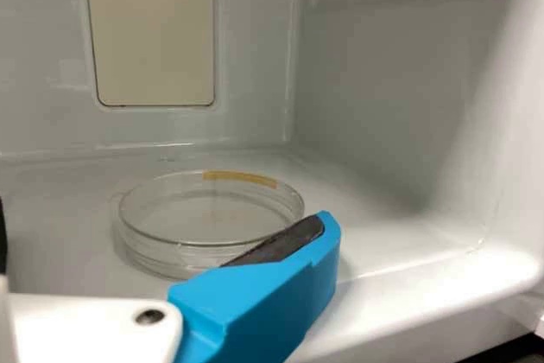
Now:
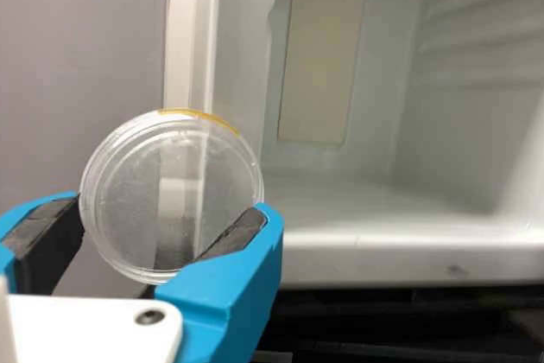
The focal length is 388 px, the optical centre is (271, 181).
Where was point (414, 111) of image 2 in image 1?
out of view
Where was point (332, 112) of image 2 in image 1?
[161, 6]
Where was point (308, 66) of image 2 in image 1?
out of view
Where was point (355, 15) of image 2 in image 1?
out of view
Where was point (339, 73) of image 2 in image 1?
out of view
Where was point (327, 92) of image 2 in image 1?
out of view
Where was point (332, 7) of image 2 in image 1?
out of view
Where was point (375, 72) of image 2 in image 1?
out of view
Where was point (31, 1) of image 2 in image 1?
out of view
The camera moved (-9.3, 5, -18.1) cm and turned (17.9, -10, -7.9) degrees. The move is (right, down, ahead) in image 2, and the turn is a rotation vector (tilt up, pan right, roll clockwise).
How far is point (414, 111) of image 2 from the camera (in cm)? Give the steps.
Match in image 1: out of view, so can't triangulate
Depth by eye ≈ 49.8 cm
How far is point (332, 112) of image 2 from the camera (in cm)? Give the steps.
Match in image 1: (161, 6)
Lens distortion: small
With the camera's turn undone = (161, 6) rotated by (-17.9, 10, 7.9) degrees = (252, 133)
Shift in x = 252 - 332 = -80 px
Pixels from centre = 252 - 271 = -19 px
Depth = (focal length · move right - pixels from centre · move ahead) / shift = (388 · (-9.3) - (-19) · (-18.1)) / (-80) = (-3608.4 - 343.9) / (-80) = -3952.3 / (-80) = 49.4 cm
